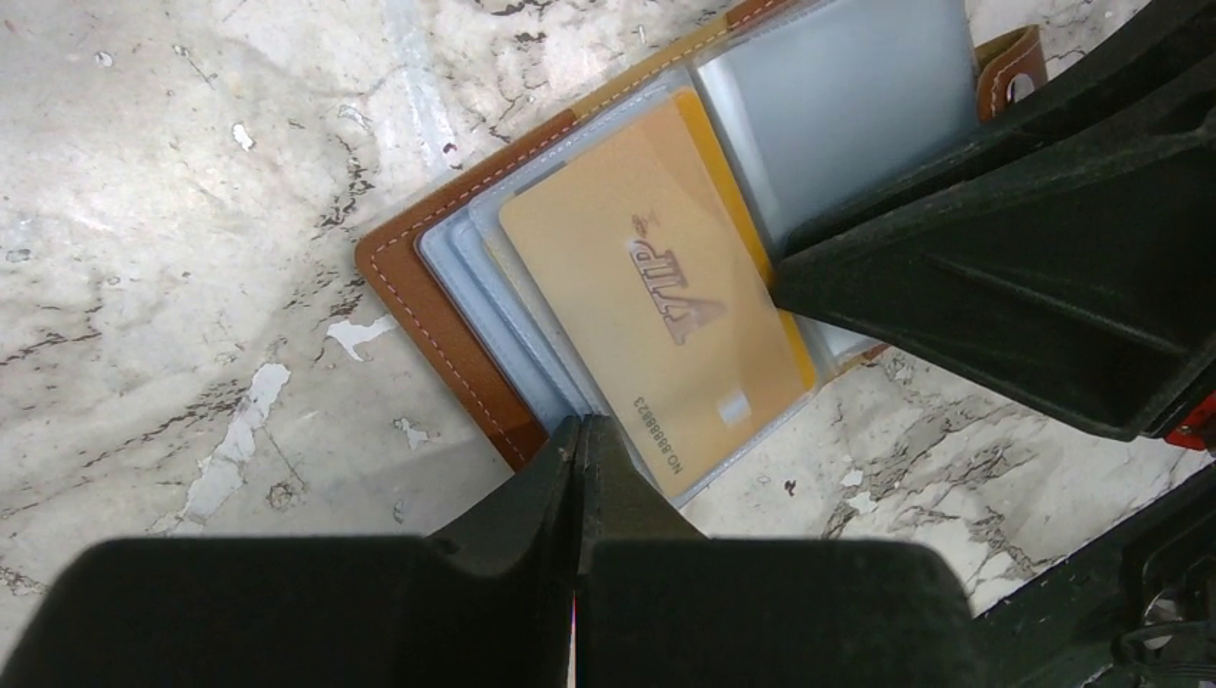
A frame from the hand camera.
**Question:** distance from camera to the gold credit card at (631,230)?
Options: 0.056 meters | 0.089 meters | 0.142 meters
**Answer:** 0.142 meters

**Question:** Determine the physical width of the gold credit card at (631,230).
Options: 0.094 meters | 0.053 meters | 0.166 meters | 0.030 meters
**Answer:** 0.053 meters

